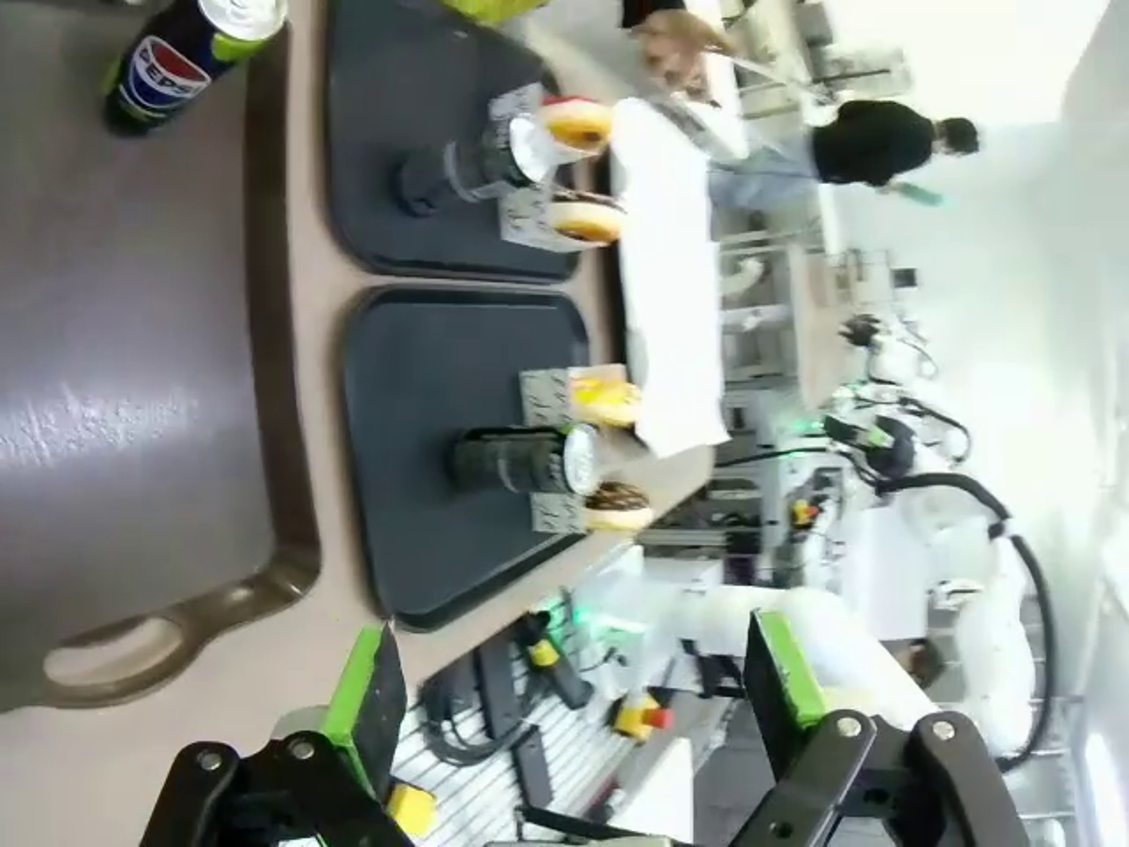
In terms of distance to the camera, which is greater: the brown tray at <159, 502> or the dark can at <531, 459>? dark can
